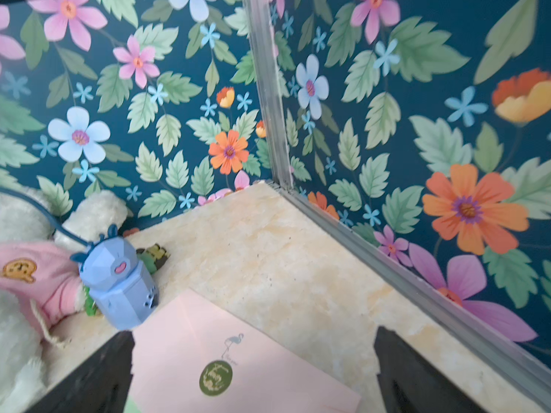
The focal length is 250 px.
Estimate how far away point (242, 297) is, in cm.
30.2
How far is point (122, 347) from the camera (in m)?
0.097
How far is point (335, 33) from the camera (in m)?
0.340
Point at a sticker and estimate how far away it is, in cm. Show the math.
Pixel: (215, 378)
Opposite edges: (203, 370), (228, 386)
Apparent span = √((228 - 203)² + (386 - 370)²) = 30 px
Actual span ≈ 2.8 cm
Distance from the camera = focal length · actual span / apparent span = 250 · 2.8 / 30 = 23.3 cm
